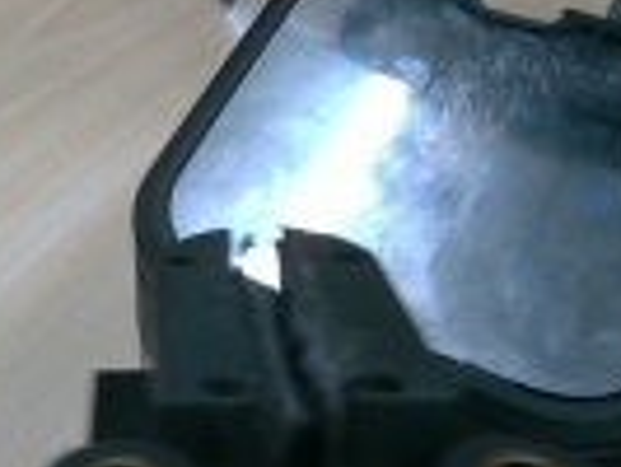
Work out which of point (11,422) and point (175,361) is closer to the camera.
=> point (175,361)
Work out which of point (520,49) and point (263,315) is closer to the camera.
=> point (263,315)
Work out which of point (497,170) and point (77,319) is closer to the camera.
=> point (497,170)
